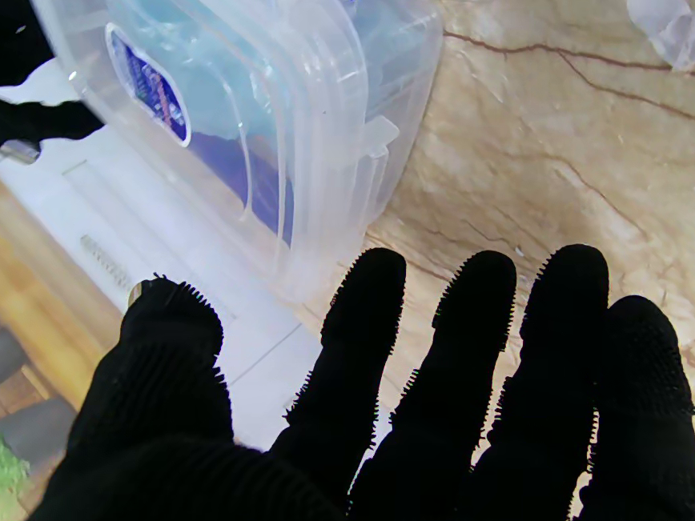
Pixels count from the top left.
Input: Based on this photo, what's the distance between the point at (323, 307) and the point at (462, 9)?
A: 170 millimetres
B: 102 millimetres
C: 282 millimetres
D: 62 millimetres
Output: C
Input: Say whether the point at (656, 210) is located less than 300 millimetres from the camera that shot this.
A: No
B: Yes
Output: B
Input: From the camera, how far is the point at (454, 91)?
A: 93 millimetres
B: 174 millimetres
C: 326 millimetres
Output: B
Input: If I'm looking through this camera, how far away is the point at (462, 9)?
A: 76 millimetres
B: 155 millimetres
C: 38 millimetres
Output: B
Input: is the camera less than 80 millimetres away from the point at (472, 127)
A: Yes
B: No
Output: B
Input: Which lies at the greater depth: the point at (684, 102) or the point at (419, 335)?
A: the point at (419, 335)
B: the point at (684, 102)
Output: A
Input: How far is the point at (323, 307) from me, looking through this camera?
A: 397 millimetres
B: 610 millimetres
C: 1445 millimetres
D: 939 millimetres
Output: A
